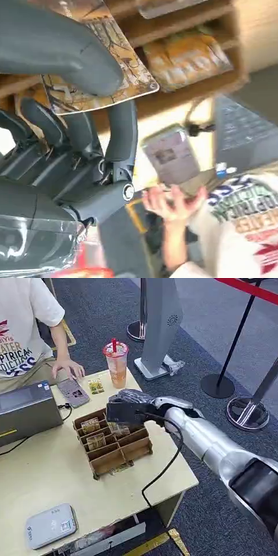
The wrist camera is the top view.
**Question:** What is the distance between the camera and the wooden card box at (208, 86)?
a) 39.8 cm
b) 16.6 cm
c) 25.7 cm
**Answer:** c) 25.7 cm

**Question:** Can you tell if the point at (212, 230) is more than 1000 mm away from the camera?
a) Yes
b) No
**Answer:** b) No

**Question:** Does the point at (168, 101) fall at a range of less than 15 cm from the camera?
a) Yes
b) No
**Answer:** b) No

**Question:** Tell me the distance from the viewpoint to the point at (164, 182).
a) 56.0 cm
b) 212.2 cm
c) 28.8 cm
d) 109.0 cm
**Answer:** a) 56.0 cm

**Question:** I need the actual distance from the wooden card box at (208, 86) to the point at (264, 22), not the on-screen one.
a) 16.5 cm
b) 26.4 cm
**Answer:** a) 16.5 cm

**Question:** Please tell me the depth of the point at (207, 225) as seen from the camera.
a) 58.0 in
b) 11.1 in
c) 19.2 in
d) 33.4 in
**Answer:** d) 33.4 in

